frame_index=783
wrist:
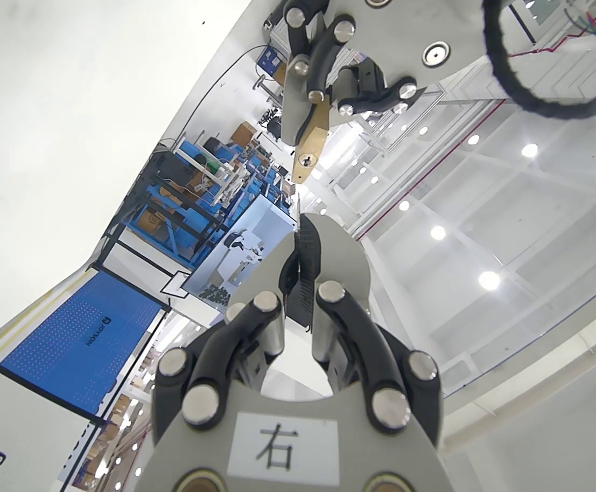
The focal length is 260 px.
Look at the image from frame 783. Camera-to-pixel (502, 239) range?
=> Approximately 4.7 meters
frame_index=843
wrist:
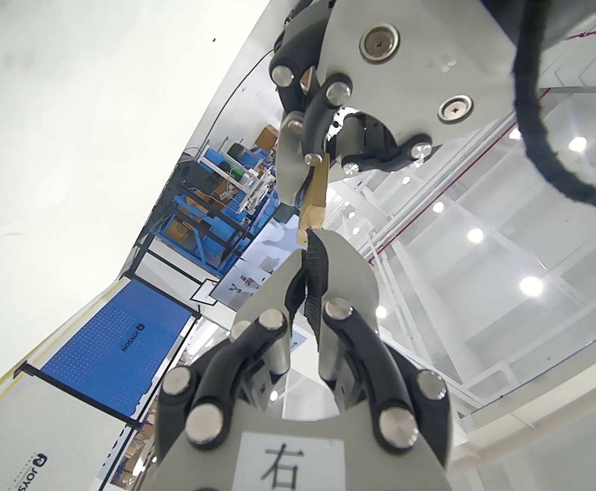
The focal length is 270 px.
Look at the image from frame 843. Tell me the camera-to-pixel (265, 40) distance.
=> Approximately 2.4 meters
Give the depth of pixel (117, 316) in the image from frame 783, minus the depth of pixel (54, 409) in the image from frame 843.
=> 0.8 meters
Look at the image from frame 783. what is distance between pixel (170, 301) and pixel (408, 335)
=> Approximately 4.5 meters
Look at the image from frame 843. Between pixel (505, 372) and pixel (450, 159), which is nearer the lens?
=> Pixel (505, 372)
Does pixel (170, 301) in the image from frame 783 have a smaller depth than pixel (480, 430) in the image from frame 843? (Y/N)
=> Y
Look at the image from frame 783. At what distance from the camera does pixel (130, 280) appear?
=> Approximately 3.2 meters
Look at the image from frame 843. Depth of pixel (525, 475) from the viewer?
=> Approximately 3.3 meters
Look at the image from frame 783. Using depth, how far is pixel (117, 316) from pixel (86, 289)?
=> Approximately 0.5 meters
